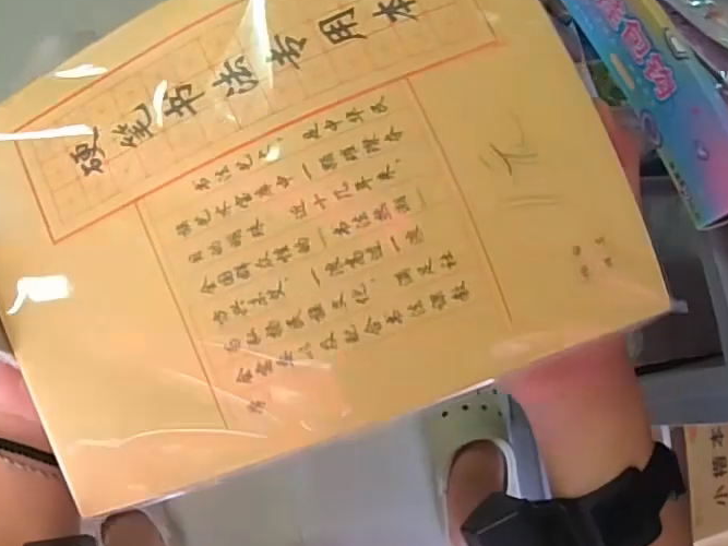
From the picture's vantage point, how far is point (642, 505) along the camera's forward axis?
275mm

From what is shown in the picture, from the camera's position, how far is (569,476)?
0.286m

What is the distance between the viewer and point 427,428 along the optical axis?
33.24 inches

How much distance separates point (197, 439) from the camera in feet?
0.819

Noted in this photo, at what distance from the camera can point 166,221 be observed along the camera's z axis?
0.250 m

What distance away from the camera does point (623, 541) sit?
0.273 m
